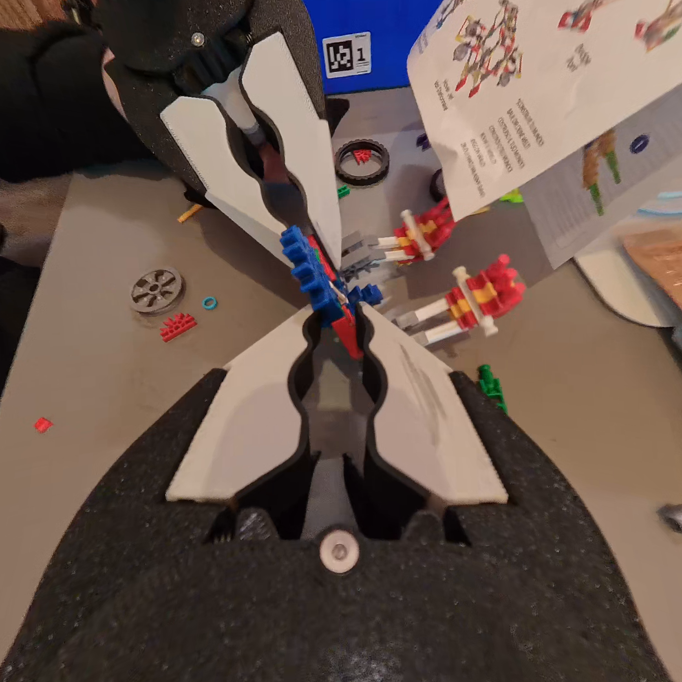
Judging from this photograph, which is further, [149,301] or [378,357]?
[149,301]

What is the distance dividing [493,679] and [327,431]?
14.2 cm

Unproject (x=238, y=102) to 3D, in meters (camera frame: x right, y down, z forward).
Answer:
(-0.052, -0.121, 0.168)

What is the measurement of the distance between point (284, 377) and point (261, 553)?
0.156ft

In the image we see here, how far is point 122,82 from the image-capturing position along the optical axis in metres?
0.149

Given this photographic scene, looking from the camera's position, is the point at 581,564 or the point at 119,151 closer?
the point at 581,564

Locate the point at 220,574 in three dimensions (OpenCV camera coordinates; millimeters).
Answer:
(-18, 35, 49)

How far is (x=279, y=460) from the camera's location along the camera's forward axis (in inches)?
2.73

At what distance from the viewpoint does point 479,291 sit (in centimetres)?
13.8

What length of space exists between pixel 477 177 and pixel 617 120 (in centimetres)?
4.3

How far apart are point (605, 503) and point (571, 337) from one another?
8.7 centimetres

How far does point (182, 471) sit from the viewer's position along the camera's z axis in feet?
0.220

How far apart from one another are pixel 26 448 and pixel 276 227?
0.632 feet

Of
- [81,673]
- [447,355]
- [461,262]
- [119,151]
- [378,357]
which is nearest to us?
[81,673]

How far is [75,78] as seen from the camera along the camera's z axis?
0.801ft

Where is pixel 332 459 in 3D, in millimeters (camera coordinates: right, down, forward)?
(-4, 63, 173)

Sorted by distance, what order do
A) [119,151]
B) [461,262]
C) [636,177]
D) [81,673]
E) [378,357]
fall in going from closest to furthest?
[81,673] → [378,357] → [636,177] → [461,262] → [119,151]

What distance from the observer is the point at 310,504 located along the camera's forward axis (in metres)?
0.164

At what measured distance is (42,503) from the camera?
17.4cm

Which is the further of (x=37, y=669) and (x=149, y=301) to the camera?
(x=149, y=301)

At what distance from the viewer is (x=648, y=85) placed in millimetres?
94

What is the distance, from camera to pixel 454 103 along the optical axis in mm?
147

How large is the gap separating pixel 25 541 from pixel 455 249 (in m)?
0.296
